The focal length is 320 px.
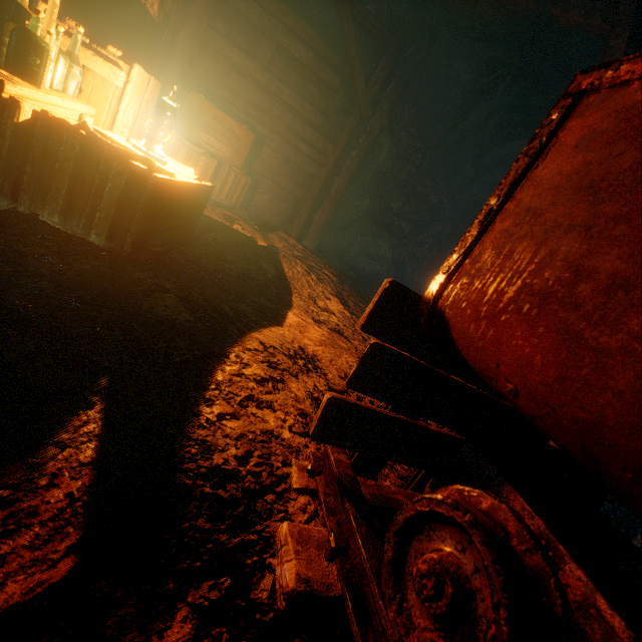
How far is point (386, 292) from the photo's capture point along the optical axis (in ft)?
3.35

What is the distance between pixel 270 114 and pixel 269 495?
22.3 ft

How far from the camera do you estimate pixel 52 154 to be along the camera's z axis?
6.00 feet

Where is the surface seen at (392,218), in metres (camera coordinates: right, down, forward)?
(1.79, -2.57, 8.03)

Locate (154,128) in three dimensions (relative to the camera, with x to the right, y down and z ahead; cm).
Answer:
(-109, -126, 211)

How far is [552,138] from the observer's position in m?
0.80

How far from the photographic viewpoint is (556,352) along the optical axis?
0.59 metres

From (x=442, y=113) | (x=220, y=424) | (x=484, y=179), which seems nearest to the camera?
(x=220, y=424)

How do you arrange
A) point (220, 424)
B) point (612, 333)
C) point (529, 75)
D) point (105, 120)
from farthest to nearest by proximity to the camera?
point (529, 75) > point (105, 120) > point (220, 424) > point (612, 333)

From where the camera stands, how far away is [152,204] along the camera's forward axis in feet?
6.32

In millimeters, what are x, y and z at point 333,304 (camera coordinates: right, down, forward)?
(158, -208, 4043)

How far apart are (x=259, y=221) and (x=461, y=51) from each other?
16.0ft

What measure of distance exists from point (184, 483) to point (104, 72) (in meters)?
2.85

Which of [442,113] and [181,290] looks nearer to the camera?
[181,290]

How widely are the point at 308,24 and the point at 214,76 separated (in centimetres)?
205

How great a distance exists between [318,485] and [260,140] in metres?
6.65

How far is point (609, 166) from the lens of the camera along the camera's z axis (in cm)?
65

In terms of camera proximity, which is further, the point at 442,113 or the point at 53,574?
the point at 442,113

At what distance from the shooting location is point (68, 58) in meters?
1.97

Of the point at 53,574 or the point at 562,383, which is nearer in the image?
the point at 562,383

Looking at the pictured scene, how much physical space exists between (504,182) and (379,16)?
712cm

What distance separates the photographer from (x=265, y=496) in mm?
1062

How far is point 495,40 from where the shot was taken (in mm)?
5234
